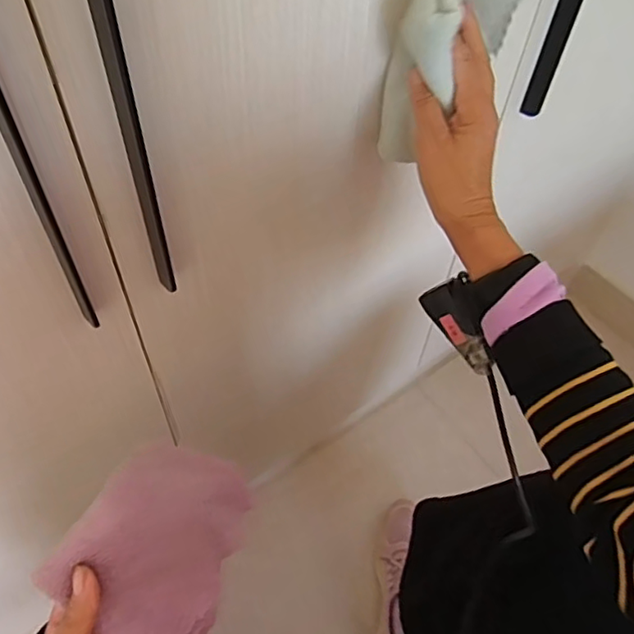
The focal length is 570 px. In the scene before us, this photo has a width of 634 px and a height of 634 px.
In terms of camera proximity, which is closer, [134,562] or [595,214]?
[134,562]

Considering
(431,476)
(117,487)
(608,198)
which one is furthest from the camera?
(608,198)

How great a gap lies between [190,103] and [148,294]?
0.164m

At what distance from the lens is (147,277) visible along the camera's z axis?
437mm

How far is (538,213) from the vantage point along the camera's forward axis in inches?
49.36

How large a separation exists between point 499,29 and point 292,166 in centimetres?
21.0

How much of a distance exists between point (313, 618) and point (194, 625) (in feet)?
1.935

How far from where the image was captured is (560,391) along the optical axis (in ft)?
1.318

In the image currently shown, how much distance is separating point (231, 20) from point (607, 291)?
1118 mm

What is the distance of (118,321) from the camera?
0.458 meters

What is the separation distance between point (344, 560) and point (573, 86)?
0.988 metres

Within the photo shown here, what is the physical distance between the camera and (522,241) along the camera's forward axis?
130.2 cm

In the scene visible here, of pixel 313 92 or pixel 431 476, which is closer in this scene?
pixel 313 92

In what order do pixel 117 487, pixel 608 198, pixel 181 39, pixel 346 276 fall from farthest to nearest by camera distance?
pixel 608 198, pixel 346 276, pixel 117 487, pixel 181 39

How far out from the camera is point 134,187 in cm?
37.0

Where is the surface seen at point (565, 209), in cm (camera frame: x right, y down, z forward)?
(52.8, -23.0, 120.8)

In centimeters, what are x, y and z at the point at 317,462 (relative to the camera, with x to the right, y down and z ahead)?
(0.1, 24.3, 100.3)

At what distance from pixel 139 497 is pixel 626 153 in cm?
105.1

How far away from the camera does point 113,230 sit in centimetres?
38.7

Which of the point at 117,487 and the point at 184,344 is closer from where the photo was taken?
the point at 117,487

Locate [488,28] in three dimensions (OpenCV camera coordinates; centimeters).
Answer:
(13.6, -22.9, 43.7)

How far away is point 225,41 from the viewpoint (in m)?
0.334

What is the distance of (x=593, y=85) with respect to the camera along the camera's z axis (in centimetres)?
108.7
